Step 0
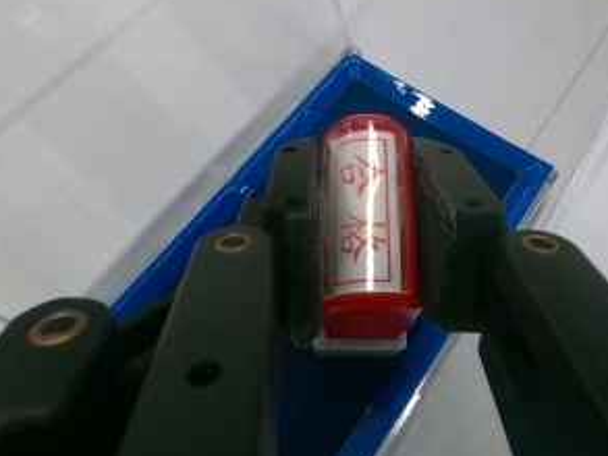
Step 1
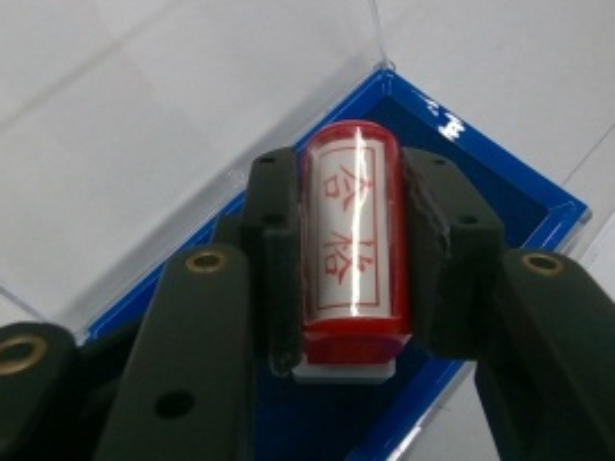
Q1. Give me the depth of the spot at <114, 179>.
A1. 177 mm

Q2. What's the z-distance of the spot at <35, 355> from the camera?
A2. 62 mm

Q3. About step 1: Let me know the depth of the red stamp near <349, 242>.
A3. 99 mm

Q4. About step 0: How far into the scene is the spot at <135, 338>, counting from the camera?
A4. 76 mm

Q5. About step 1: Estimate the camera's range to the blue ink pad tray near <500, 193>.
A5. 155 mm

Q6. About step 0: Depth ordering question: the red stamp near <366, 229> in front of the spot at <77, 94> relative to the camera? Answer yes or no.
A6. yes

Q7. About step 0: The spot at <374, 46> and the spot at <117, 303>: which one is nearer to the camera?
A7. the spot at <117, 303>

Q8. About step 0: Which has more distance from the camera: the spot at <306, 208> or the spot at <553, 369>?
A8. the spot at <306, 208>

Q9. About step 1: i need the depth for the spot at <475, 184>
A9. 156 mm

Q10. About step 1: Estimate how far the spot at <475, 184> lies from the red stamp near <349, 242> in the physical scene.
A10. 75 mm

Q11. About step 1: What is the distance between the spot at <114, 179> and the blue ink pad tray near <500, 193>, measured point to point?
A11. 133 mm

